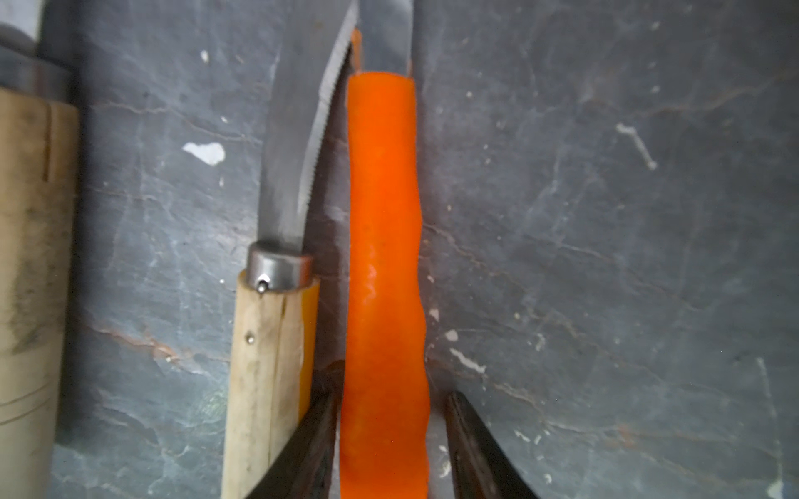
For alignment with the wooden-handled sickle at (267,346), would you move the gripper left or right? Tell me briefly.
In this image, the wooden-handled sickle at (267,346) sits on the gripper's left.
